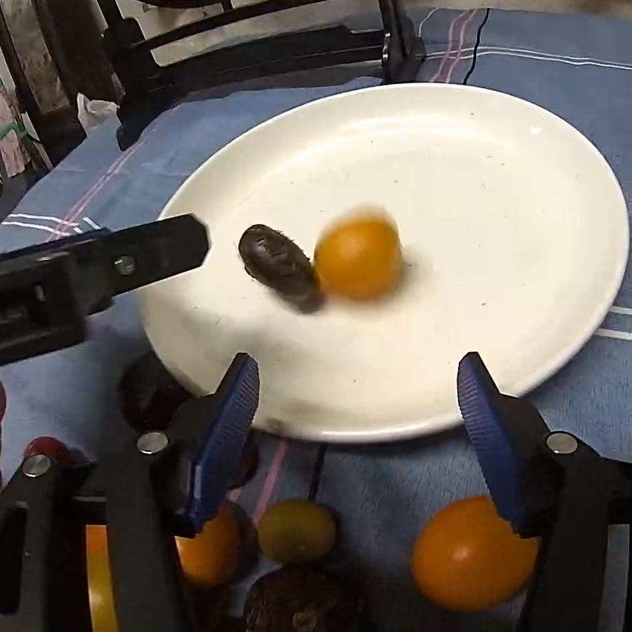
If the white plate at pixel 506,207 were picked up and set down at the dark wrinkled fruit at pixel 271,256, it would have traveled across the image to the left.
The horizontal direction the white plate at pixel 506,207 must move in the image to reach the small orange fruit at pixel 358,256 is left.
